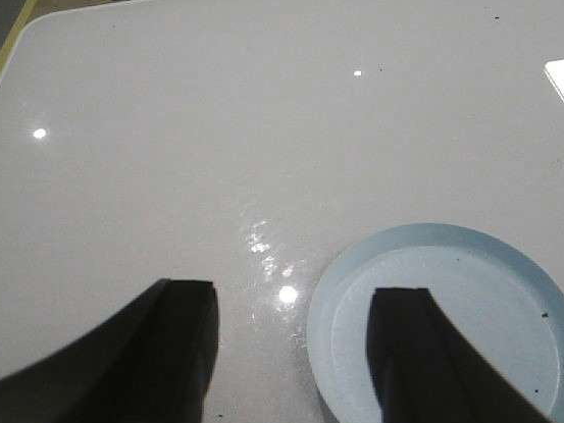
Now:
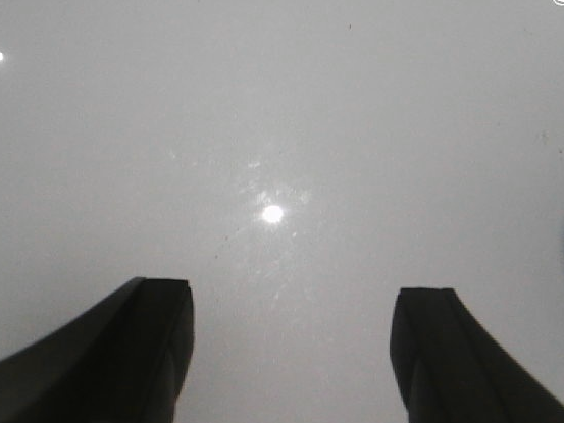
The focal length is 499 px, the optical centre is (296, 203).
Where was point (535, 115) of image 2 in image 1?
[550, 146]
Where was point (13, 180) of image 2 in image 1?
[72, 184]
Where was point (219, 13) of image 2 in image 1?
[265, 60]
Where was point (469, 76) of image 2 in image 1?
[488, 114]
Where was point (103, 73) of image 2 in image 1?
[160, 103]
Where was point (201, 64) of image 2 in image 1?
[247, 98]
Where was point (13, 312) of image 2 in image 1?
[59, 293]
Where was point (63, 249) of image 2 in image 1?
[111, 241]
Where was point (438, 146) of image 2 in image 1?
[459, 168]
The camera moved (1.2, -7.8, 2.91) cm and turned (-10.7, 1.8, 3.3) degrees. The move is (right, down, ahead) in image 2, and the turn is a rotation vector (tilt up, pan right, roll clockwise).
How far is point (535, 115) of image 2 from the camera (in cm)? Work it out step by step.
Same point in image 1: (550, 146)
Lens distortion: small
Corrected for the turn = (550, 146) rotated by (10.7, -1.8, -3.3) degrees = (534, 35)
Parallax in y = 35 − 115 = -80 px
Pixels from centre = 35 − 203 = -168 px
Depth = (focal length × move down − pixels from centre × move ahead) / parallax = (499 × (-7.8) − (-168) × 2.91) / (-80) = (-3892.2 − (-488.88)) / (-80) = -3403.32 / (-80) = 42.5 cm
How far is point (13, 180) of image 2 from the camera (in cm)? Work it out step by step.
Same point in image 1: (72, 184)
Lens distortion: small
Corrected for the turn = (72, 184) rotated by (10.7, -1.8, -3.3) degrees = (44, 102)
Parallax in y = 102 − 180 = -78 px
Pixels from centre = 102 − 203 = -101 px
Depth = (focal length × move down − pixels from centre × move ahead) / parallax = (499 × (-7.8) − (-101) × 2.91) / (-78) = (-3892.2 − (-293.91)) / (-78) = -3598.29 / (-78) = 46.1 cm
